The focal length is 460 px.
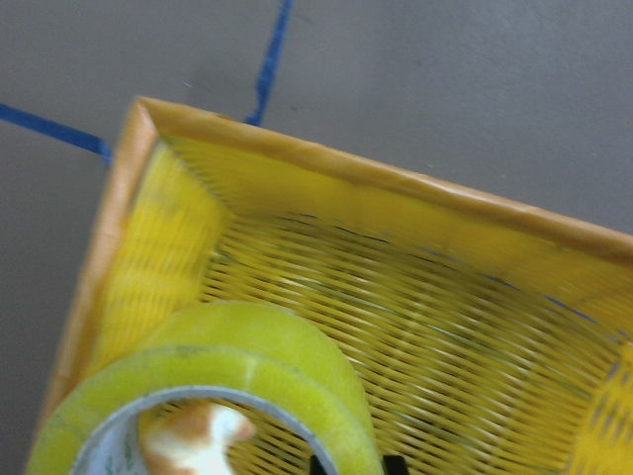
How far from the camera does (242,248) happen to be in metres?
0.26

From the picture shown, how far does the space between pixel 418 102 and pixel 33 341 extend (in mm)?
285

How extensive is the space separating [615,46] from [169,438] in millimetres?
307

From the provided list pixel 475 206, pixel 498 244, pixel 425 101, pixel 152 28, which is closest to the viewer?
pixel 475 206

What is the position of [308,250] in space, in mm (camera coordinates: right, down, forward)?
(-5, 8, 254)

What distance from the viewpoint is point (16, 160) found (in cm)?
30.1

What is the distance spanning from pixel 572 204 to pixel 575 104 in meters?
0.05

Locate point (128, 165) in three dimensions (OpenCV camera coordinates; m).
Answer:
(-0.086, -0.032, 0.207)

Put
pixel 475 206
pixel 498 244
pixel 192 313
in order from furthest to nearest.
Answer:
pixel 498 244 → pixel 475 206 → pixel 192 313

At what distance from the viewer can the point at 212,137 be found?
8.00 inches

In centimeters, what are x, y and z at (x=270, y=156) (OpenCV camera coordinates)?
(-2.1, -3.5, 20.0)

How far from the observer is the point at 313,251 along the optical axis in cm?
25.3

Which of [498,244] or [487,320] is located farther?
[487,320]

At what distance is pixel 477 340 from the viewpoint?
23.8 cm

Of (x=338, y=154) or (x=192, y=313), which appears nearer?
(x=192, y=313)

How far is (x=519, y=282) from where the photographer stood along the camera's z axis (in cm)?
23.0

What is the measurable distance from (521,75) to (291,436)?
0.23 meters

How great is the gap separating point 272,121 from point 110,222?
10.9 cm

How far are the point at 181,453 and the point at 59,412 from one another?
0.13 meters

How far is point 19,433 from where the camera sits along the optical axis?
30.0 centimetres

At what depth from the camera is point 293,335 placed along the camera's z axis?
0.456 ft

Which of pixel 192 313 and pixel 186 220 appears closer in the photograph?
pixel 192 313

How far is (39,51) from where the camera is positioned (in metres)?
0.30
